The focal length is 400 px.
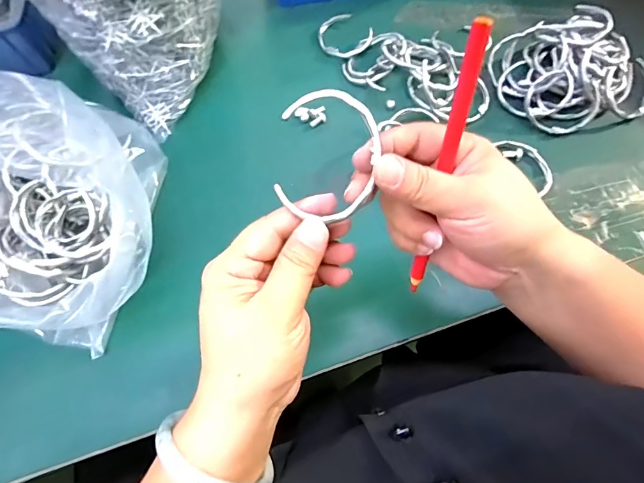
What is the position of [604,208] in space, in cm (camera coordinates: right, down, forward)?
(26.0, -3.0, 36.7)

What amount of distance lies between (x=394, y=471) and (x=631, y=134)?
414 millimetres

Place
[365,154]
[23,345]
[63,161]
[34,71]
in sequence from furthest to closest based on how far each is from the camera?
[34,71], [23,345], [63,161], [365,154]

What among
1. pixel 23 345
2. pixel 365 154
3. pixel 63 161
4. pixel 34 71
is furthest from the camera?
pixel 34 71

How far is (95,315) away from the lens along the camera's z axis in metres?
0.263

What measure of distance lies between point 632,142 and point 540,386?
1.057 feet

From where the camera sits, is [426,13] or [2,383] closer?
[2,383]

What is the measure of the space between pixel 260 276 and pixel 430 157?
11.5cm

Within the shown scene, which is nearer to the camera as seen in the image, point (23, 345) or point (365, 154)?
point (365, 154)

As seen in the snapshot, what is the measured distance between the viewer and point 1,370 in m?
0.354

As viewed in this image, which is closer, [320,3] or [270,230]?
[270,230]

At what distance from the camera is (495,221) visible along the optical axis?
202 mm

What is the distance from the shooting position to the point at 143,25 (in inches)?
14.21

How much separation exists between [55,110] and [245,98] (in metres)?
0.188

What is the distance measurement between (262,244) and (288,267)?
0.063 ft

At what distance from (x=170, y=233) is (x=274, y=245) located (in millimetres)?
236

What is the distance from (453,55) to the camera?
0.427 m

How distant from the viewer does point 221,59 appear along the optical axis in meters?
0.467

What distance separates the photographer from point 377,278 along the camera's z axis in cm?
41.4

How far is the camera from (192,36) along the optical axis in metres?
0.387

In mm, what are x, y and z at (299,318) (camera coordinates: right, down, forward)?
(-11, 39, 201)

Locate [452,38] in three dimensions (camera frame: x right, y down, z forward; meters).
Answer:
(0.150, -0.234, 0.450)

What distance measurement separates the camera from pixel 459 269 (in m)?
0.236
